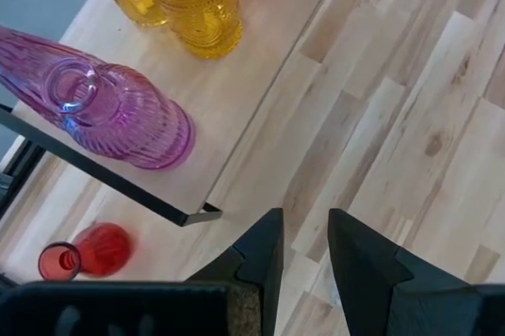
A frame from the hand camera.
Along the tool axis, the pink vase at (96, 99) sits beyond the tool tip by 7.2 centimetres.
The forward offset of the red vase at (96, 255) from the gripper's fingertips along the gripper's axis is 18.6 centimetres.
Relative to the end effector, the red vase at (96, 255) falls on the left.
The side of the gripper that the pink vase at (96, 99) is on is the left.
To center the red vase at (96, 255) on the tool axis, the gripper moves 21.7 centimetres left and 15.0 centimetres down.
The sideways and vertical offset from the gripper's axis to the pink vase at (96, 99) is 11.2 centimetres left and 3.5 centimetres up.
